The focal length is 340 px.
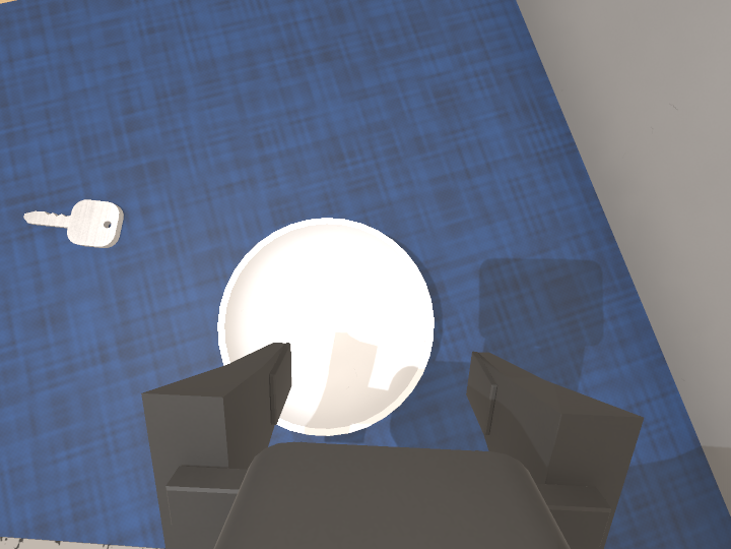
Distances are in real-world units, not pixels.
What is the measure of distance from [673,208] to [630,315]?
0.207 ft

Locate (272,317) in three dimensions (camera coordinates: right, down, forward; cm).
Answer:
(-4.9, 2.3, 17.8)

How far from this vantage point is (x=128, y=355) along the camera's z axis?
178 millimetres

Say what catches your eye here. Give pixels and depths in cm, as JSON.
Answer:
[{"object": "key", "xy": [85, 223], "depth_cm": 18.3}, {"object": "bowl", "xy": [332, 321], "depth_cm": 18.1}]

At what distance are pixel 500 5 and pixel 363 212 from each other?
165 millimetres

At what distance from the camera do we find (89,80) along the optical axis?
19.8 centimetres

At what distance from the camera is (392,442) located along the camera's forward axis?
0.583ft

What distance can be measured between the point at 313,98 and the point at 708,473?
0.30 meters

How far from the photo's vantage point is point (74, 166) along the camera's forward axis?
0.19 metres

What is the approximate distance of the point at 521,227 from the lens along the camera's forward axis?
0.649 ft

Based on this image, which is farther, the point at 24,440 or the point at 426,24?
the point at 426,24

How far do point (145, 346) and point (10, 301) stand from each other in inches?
2.95

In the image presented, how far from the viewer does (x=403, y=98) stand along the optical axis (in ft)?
0.68

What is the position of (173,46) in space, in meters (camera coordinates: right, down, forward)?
(-0.116, -0.137, 0.204)

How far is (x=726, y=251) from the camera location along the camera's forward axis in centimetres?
14.6

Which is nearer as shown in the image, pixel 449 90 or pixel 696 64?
pixel 696 64

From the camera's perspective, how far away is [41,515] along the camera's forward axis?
0.542 feet
